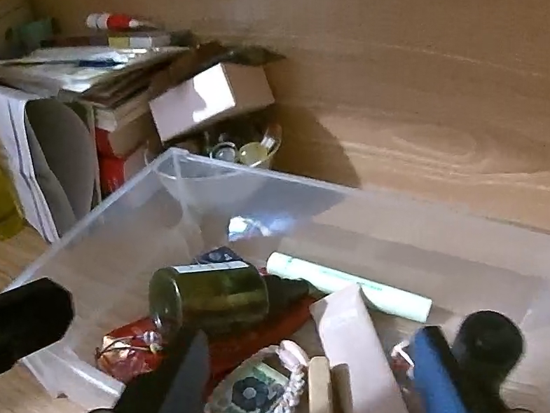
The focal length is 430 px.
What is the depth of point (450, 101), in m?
0.303
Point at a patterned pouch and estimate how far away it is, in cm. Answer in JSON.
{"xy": [251, 395], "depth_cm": 20.3}
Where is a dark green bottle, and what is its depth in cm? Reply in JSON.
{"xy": [209, 300], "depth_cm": 20.6}
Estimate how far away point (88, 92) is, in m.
0.266
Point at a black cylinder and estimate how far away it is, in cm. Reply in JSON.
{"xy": [490, 341], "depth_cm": 13.7}
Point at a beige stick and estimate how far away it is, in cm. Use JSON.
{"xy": [317, 398], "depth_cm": 19.2}
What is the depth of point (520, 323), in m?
0.247
